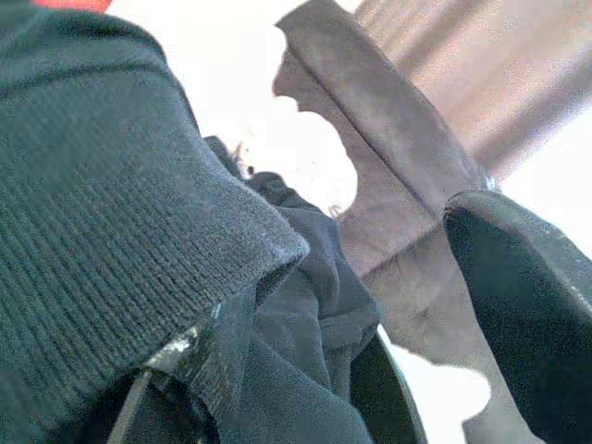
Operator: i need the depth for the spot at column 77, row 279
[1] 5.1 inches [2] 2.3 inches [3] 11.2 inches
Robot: 2
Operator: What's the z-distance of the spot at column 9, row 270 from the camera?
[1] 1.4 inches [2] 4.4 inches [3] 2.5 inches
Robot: 3
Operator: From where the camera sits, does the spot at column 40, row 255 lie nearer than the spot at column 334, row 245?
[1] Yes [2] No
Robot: 1
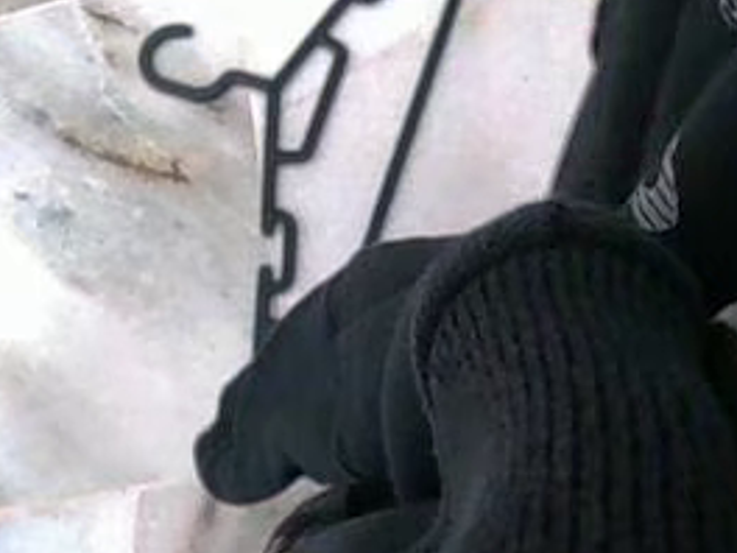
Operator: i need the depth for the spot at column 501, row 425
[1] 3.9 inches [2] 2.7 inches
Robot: 2
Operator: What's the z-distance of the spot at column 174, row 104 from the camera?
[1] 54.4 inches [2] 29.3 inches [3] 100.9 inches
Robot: 2
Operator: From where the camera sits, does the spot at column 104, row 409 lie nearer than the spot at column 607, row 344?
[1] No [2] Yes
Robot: 1
